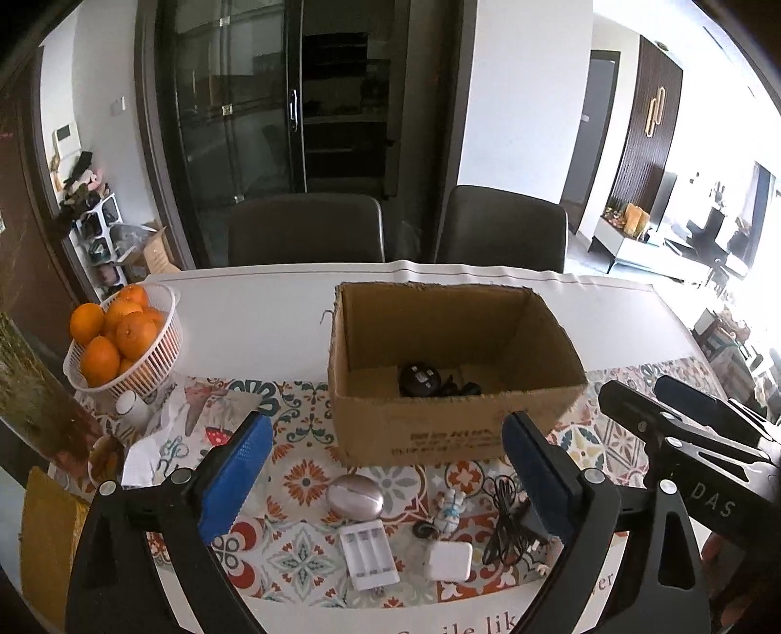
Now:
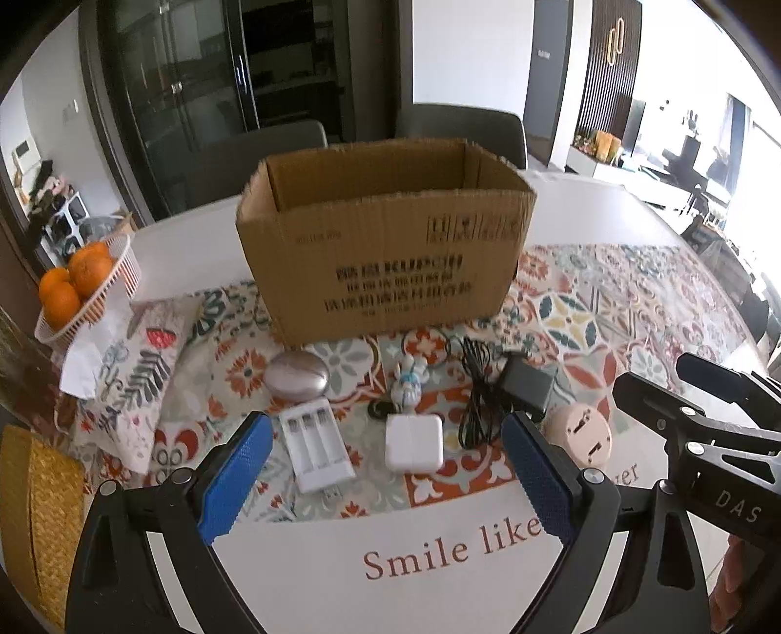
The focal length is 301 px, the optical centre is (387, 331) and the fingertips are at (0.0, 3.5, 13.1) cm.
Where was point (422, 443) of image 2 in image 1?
[456, 564]
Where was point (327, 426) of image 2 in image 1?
[379, 541]
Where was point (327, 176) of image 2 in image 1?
[399, 310]
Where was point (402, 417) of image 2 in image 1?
[443, 543]
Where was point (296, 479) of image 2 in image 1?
[350, 578]
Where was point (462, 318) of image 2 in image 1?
[498, 455]
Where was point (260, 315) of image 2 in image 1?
[316, 425]
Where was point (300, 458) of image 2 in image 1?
[354, 563]
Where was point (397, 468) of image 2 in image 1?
[432, 579]
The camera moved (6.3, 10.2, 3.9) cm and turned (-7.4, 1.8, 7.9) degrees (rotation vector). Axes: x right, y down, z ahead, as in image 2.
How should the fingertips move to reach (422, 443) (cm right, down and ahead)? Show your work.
Match in image 1: (456, 564)
Lens distortion: too large to triangulate
Estimated depth ≈ 21.6 cm
Right of the camera ≈ 2.7 cm
Down from the camera ≈ 8.5 cm
From the fingertips = (right, down, depth) - fingertips = (2.7, 8.5, 21.6) - (0.0, 3.5, 13.1) = (2.7, 5.0, 8.5) cm
Between the fingers? no
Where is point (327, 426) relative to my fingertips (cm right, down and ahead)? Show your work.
Match in image 1: (379, 541)
Lens distortion: too large to triangulate
Estimated depth ≈ 24.8 cm
Right of the camera ≈ -5.2 cm
Down from the camera ≈ 8.2 cm
From the fingertips = (right, down, depth) - fingertips = (-5.2, 8.2, 24.8) - (0.0, 3.5, 13.1) = (-5.2, 4.7, 11.7) cm
Between the fingers? no
